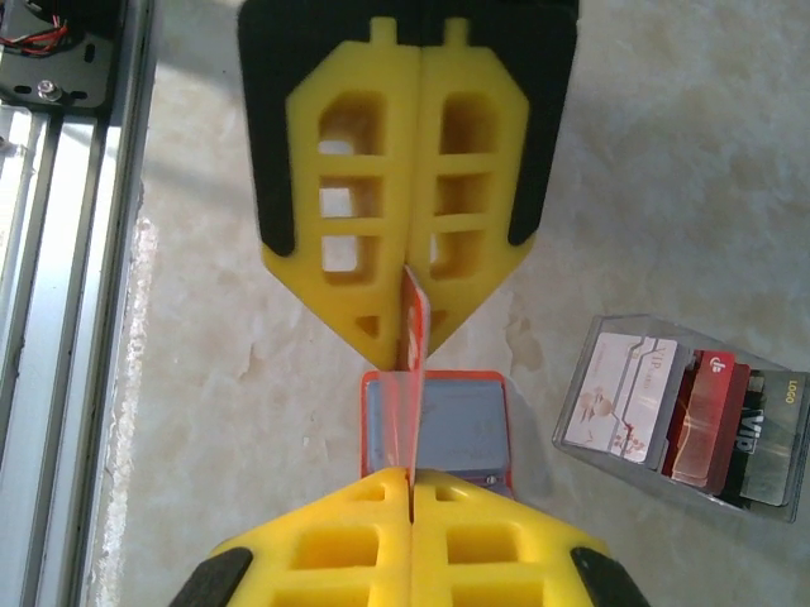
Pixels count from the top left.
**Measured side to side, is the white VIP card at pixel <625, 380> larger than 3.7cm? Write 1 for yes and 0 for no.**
1

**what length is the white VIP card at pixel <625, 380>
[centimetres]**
8.3cm.

